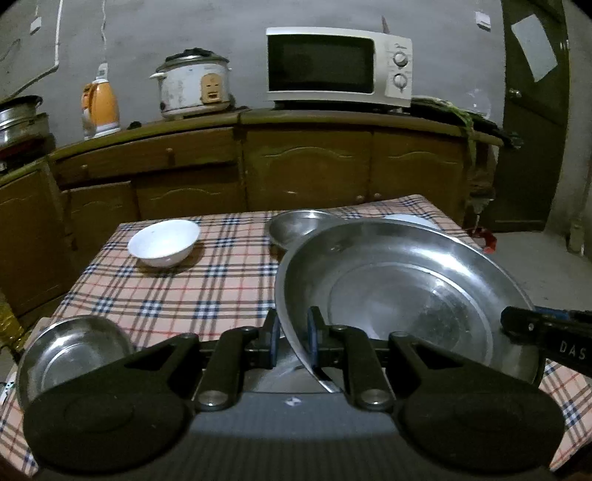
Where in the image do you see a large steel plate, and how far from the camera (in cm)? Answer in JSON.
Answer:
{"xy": [400, 292], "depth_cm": 22.5}

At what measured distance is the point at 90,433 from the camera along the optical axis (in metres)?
0.037

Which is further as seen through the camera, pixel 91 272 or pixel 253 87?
pixel 253 87

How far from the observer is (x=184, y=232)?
1.799 ft

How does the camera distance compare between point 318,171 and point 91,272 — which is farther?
point 318,171

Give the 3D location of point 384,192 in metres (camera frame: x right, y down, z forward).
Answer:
(0.284, -0.191, 0.831)

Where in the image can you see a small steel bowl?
(303, 226)

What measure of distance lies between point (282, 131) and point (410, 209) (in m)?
0.426

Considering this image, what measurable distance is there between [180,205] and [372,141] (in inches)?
25.08

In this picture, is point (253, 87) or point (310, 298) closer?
point (310, 298)

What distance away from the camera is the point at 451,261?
0.238 metres

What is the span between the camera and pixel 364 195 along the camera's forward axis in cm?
83.7

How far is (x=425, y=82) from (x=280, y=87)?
2.675 ft

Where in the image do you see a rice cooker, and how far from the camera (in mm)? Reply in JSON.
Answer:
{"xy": [192, 87], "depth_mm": 768}

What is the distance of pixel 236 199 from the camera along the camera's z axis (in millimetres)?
840

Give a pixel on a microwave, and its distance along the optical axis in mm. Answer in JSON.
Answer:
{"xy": [339, 67], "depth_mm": 696}

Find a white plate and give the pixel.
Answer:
(411, 220)

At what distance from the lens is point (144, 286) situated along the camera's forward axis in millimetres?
455

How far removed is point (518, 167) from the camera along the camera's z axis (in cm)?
130.9

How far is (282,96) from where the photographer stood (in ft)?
2.437

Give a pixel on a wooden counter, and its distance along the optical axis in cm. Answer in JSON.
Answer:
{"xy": [296, 122], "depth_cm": 72.2}

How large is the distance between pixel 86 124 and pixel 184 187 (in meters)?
0.513

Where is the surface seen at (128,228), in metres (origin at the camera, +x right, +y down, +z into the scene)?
(-0.446, -0.065, 0.646)
